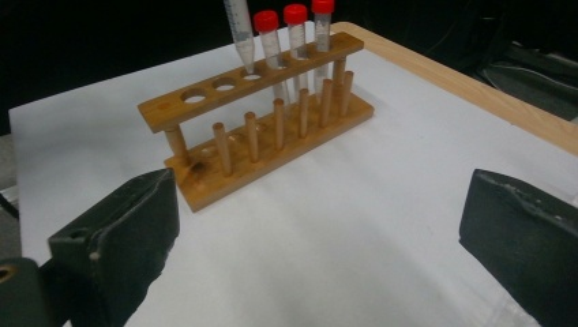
need distance the spot at (57, 255) to the spot at (574, 162)
Give it in centimetres.
43.0

What's the depth to the spot at (72, 180), in centimetres?
30.3

As seen in the photo, which lies farther from the camera: the spot at (131, 260) or the spot at (220, 207)?
spot at (220, 207)

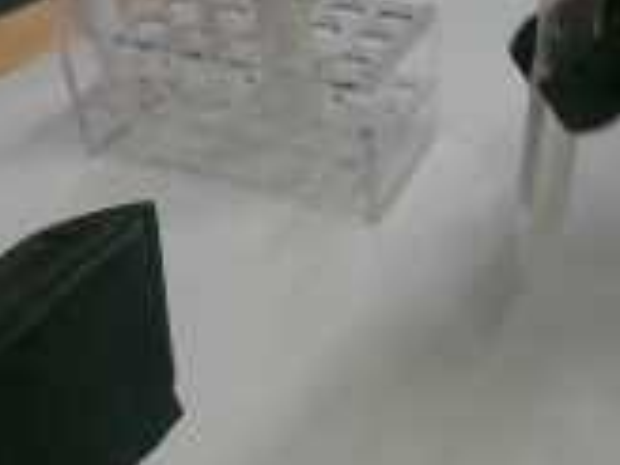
need distance the spot at (62, 406) to the spot at (553, 107)
Give it in centimetres.
17.5

What's the depth to the spot at (553, 107), in centimetres?
22.0

As seen in the photo, which lies farther from the camera: the spot at (580, 187) or the spot at (17, 274)?
spot at (580, 187)

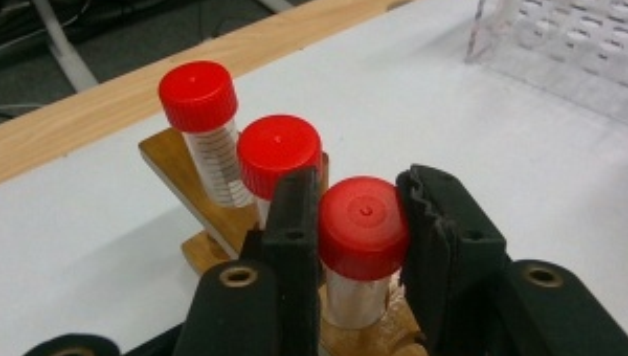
need distance the spot at (124, 30) to the spot at (210, 160)
Give it in centimetres.
175.2

What's the depth to the spot at (528, 281), in centimetres?
6.6

As seen in the photo, which lies farther from the camera: the spot at (495, 287) or the spot at (210, 160)?
spot at (210, 160)

